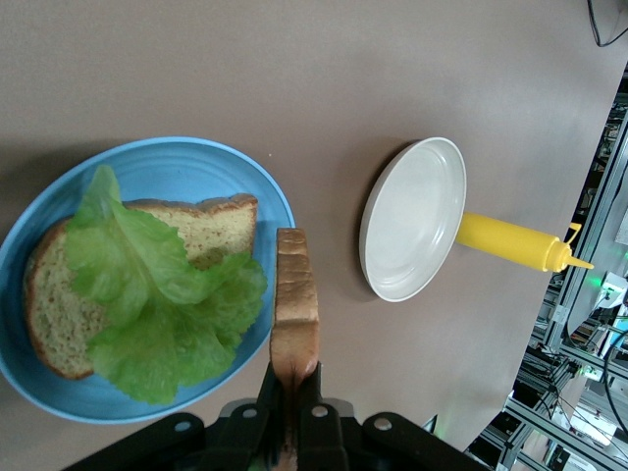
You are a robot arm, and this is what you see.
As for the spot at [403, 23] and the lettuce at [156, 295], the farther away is the spot at [403, 23].
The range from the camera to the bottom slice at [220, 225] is 27.1 cm.
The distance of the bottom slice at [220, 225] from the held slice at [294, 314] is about 14.4 cm.
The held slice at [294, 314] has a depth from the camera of 14.6 cm.
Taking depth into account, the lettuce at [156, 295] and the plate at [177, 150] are 9.5 cm apart.
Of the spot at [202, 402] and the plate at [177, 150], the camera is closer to the plate at [177, 150].
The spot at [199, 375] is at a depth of 28.2 cm.
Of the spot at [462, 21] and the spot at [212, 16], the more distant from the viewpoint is the spot at [462, 21].
